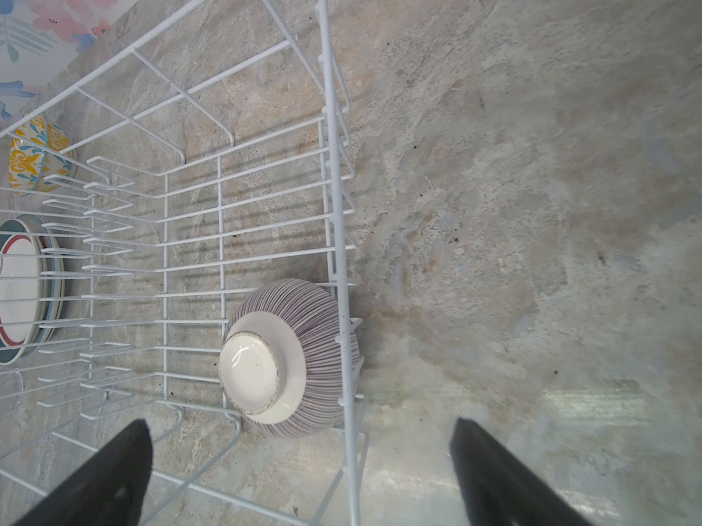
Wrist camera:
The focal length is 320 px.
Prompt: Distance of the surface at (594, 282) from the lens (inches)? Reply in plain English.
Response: Looking through the camera, the surface at (594, 282) is about 8.4 inches away.

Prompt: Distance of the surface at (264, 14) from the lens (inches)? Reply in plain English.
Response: Looking through the camera, the surface at (264, 14) is about 12.4 inches away.

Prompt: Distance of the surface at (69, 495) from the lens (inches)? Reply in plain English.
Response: Looking through the camera, the surface at (69, 495) is about 2.3 inches away.

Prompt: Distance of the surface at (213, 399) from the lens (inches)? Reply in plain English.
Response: Looking through the camera, the surface at (213, 399) is about 12.3 inches away.

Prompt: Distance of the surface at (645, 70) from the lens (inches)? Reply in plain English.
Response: Looking through the camera, the surface at (645, 70) is about 8.3 inches away.

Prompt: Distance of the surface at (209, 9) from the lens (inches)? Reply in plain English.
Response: Looking through the camera, the surface at (209, 9) is about 13.6 inches away.

